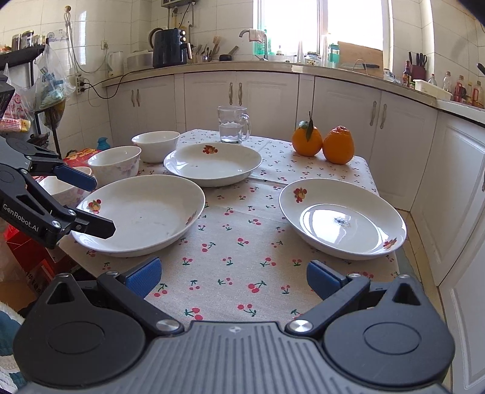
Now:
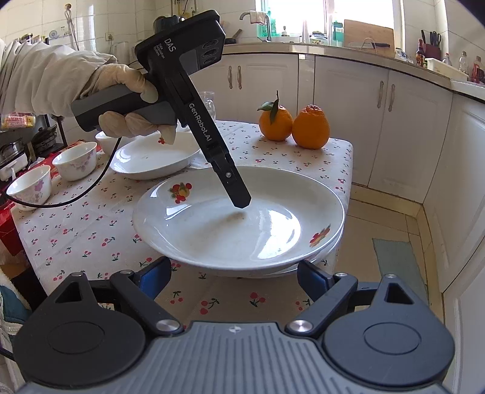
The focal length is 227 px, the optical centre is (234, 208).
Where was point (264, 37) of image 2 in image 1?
[261, 55]
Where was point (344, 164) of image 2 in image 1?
[369, 177]
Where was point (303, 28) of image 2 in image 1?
[298, 48]
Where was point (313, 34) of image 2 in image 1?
[308, 54]
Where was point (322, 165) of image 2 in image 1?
[355, 178]
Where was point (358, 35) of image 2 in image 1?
[350, 56]
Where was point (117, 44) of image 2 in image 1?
[112, 53]
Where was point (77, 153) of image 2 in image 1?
[112, 156]
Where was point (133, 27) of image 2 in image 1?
[128, 37]
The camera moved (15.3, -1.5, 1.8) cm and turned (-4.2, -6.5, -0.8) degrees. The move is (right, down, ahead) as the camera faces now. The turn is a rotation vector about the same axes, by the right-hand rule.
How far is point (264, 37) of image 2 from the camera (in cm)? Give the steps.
Match in image 1: (261, 55)
Lens distortion: too large to triangulate
Depth ≈ 127.9 cm
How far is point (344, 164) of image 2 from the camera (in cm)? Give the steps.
Match in image 1: (369, 177)
Lens distortion: too large to triangulate
Depth ≈ 38.8 cm
